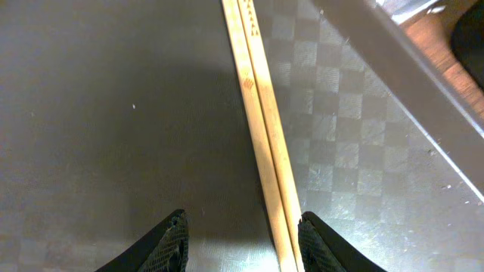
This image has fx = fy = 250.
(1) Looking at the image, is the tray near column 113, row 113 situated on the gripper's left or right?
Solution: From what I can see, left.
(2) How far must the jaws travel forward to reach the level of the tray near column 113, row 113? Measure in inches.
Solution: Something like 1.9 in.
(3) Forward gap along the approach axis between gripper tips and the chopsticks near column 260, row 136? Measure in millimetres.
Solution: That'd be 39 mm.
